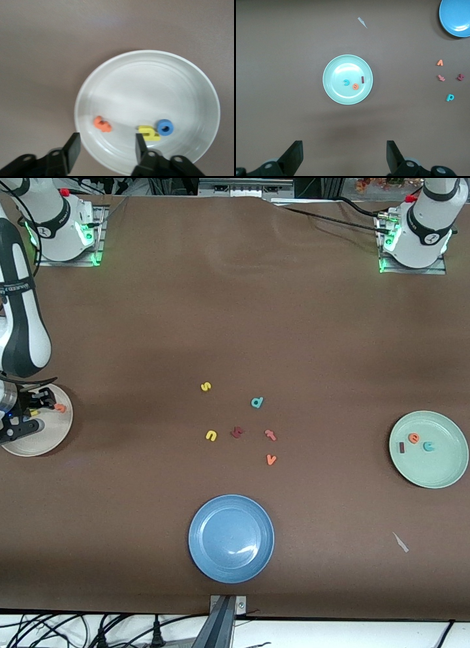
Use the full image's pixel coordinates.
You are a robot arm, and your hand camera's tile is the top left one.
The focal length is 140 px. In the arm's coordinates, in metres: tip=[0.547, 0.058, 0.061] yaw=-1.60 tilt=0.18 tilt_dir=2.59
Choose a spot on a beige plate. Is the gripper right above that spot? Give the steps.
Beige plate: pixel (153, 77)
Going straight down, the gripper lands at: (114, 116)
Offset right in the image ≈ 0.057 m
Offset up in the image ≈ 0.063 m
Image right, in the arm's axes = (cos(yaw), sin(yaw)) = (cos(-1.60), sin(-1.60)) = (-0.029, -1.000)
Image up, in the arm's axes = (-sin(yaw), cos(yaw)) = (1.000, -0.029)
Move = offset right · image right + offset up · image up = 0.057 · (-0.029, -1.000) + 0.063 · (1.000, -0.029) = (0.061, -0.059) m
Goal = tip + move = (0.547, 0.058) + (0.061, -0.059) = (0.608, -0.001) m
Length of the move = √(0.061² + (-0.059)²) = 0.085 m
Lined up (within 0.02 m)? 0.085 ≥ 0.02, so no
